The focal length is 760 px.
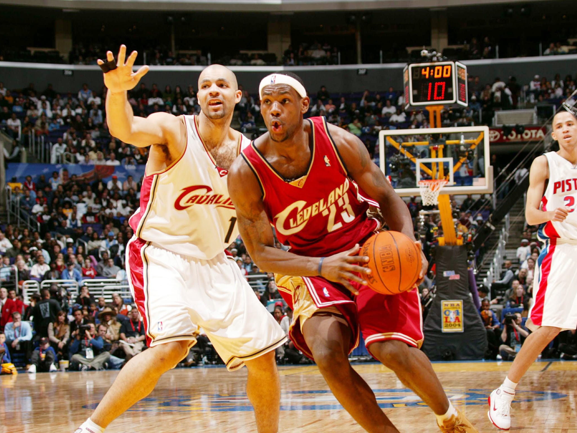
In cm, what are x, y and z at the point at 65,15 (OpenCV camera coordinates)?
(-882, -797, 3019)

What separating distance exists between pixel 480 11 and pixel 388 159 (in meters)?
18.5

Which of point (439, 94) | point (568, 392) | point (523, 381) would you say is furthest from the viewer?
point (439, 94)

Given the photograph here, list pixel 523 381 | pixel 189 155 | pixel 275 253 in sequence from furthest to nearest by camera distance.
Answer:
pixel 523 381 > pixel 189 155 > pixel 275 253

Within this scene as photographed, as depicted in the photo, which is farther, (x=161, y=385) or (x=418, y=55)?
(x=418, y=55)

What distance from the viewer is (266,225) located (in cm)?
370

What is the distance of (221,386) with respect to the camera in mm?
9662

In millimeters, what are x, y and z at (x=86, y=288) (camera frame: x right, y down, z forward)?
(-4151, 1484, 15646)

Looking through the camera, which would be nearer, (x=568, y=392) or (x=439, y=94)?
(x=568, y=392)

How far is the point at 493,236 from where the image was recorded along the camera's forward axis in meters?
20.7

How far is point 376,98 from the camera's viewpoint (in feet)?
94.3

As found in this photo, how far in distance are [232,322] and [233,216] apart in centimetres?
67

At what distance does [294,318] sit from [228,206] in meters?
0.87

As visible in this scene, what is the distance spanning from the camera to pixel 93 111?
27435 millimetres

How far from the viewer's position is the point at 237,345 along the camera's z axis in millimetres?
4108

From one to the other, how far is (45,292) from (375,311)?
1271 centimetres

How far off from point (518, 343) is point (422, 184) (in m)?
3.67

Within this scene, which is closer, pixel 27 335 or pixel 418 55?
pixel 27 335

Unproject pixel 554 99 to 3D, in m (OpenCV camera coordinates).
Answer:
(9.51, -4.19, 26.80)

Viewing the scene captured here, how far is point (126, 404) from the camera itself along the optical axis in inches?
154

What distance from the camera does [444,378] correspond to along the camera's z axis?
31.2ft

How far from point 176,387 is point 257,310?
19.2 ft

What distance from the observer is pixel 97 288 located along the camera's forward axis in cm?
1765
